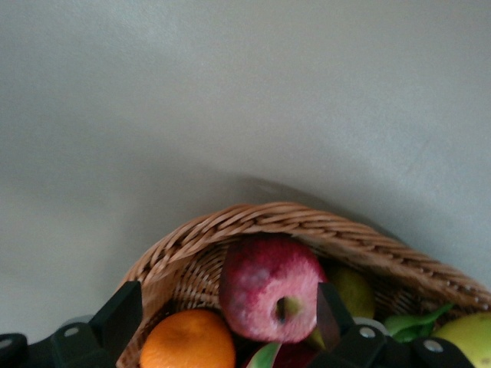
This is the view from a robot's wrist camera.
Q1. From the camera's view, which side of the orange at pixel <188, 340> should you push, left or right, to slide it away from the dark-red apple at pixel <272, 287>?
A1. right

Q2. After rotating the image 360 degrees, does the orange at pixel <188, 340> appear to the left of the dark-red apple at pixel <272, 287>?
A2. yes

